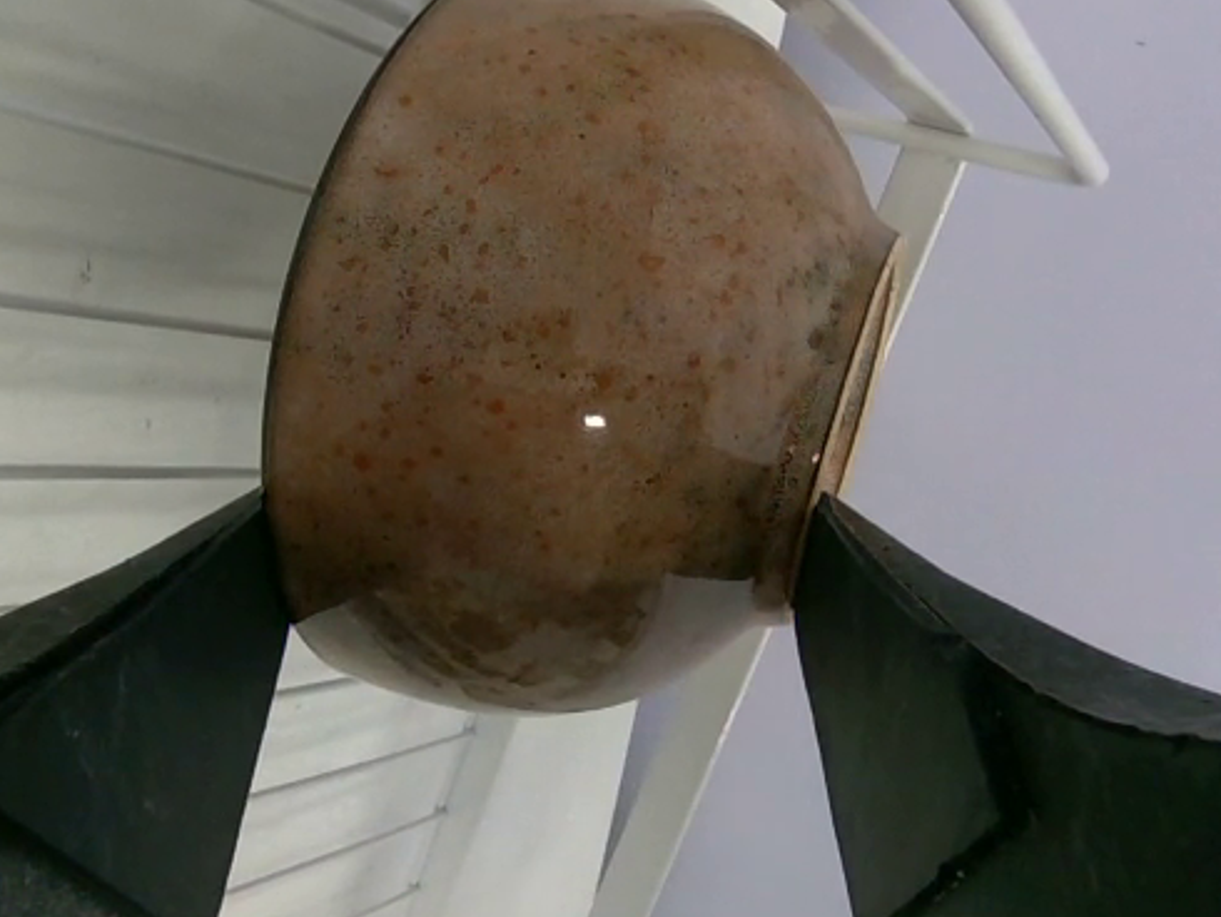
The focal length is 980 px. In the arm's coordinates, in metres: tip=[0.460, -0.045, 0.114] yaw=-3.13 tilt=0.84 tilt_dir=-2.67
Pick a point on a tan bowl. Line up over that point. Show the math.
Tan bowl: pixel (591, 287)
Where the gripper would land: (540, 510)
Offset right in the image ≈ -0.006 m (measured in the arm's xy plane; from this camera angle, the point appears right of the landing spot)
Offset up in the image ≈ 0.045 m
Image right, in the arm's axes = (cos(yaw), sin(yaw)) = (cos(-3.13), sin(-3.13)) = (-1.000, -0.012)
Image up, in the arm's axes = (-sin(yaw), cos(yaw)) = (0.012, -1.000)
Move = offset right * image right + offset up * image up = -0.006 * (-1.000, -0.012) + 0.045 * (0.012, -1.000) = (0.007, -0.045) m
New position = tip + move = (0.460, -0.045) + (0.007, -0.045) = (0.467, -0.090) m
Distance to move = sqrt(0.007^2 + (-0.045)^2) = 0.046 m
Lined up before the move (within 0.02 m)? 0.046 >= 0.02, so no
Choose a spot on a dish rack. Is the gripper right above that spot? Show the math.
Dish rack: pixel (71, 43)
Where the gripper would land: (540, 510)
Offset right in the image ≈ -0.017 m
Offset up in the image ≈ 0.057 m
Image right, in the arm's axes = (cos(yaw), sin(yaw)) = (cos(-3.13), sin(-3.13)) = (-1.000, -0.012)
Image up, in the arm's axes = (-sin(yaw), cos(yaw)) = (0.012, -1.000)
Move = offset right * image right + offset up * image up = -0.017 * (-1.000, -0.012) + 0.057 * (0.012, -1.000) = (0.018, -0.057) m
New position = tip + move = (0.460, -0.045) + (0.018, -0.057) = (0.478, -0.102) m
Distance to move = sqrt(0.018^2 + (-0.057)^2) = 0.060 m
Lined up (within 0.02 m)? 0.060 >= 0.02, so no
